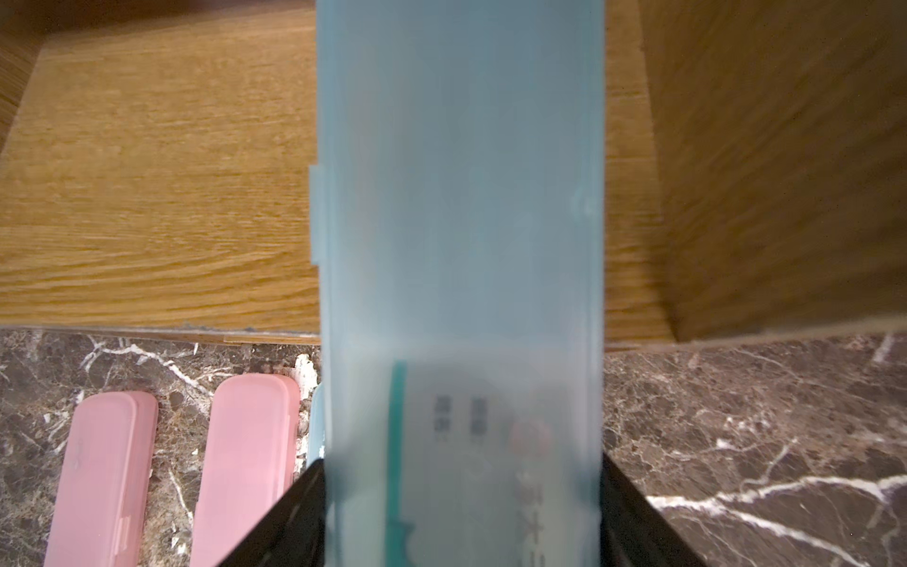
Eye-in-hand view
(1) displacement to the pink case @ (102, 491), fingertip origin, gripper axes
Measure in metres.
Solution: left: 0.303 meters, down: 0.185 meters, forward: 0.107 meters
